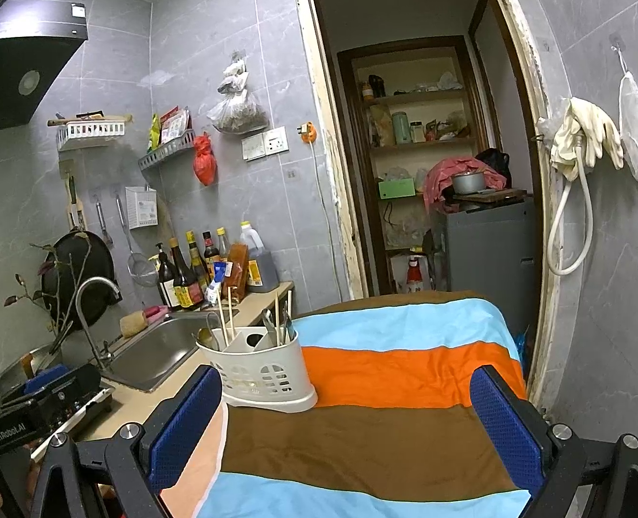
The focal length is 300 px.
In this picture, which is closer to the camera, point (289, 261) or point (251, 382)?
point (251, 382)

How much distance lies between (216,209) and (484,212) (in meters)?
1.116

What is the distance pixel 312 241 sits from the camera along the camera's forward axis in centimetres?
101.8

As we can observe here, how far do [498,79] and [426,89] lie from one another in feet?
2.037

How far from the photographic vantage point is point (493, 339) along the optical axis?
1.571 ft

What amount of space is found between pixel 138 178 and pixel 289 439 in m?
1.131

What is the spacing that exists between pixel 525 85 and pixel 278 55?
2.781 ft

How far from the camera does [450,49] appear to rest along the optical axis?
161.9 cm

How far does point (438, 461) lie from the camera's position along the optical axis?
0.883 feet

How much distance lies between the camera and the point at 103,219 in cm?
85.8

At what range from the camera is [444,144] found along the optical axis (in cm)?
193.7

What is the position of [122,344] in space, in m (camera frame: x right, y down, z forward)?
(-0.677, 0.269, 0.810)

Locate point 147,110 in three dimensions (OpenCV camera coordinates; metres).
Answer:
(-0.777, -0.678, 1.041)

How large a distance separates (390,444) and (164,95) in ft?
4.668

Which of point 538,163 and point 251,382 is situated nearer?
point 251,382

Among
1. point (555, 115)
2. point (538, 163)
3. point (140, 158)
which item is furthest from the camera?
point (140, 158)

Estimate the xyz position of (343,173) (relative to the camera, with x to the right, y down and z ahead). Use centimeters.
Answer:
(7.6, -28.2, 94.6)

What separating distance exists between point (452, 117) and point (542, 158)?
1379 mm

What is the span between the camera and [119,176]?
92.9 cm

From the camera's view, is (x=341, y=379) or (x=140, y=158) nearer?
(x=341, y=379)

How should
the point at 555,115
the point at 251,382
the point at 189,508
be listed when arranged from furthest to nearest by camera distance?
the point at 555,115
the point at 251,382
the point at 189,508

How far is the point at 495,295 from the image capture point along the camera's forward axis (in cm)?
121.6

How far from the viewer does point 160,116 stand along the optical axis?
1.047 m
